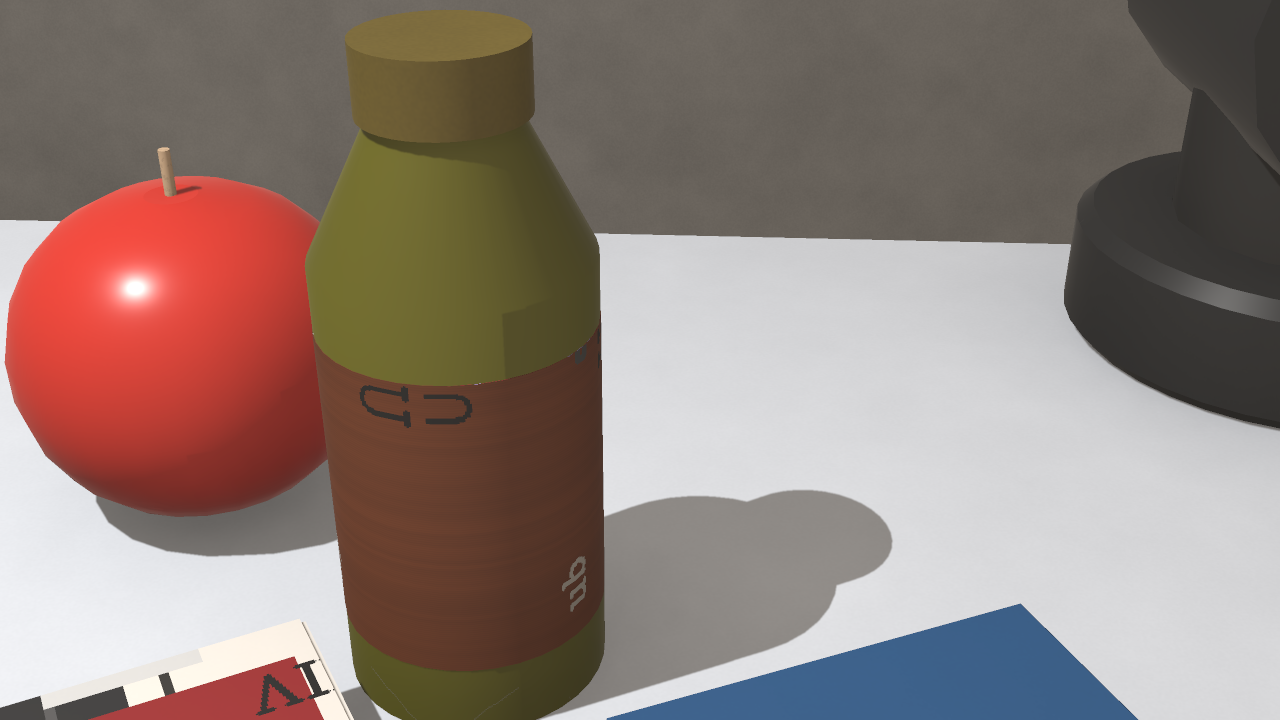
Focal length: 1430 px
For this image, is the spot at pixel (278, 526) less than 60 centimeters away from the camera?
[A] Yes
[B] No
A
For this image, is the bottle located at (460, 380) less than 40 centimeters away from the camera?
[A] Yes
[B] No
A
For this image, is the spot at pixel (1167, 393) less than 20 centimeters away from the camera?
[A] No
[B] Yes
A
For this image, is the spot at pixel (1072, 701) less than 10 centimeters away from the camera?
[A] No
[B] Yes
A
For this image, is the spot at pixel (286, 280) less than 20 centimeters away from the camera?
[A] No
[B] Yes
A
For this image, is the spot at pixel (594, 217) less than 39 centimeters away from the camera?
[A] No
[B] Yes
A
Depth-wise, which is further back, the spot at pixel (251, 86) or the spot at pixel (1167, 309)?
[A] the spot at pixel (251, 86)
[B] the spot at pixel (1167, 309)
A
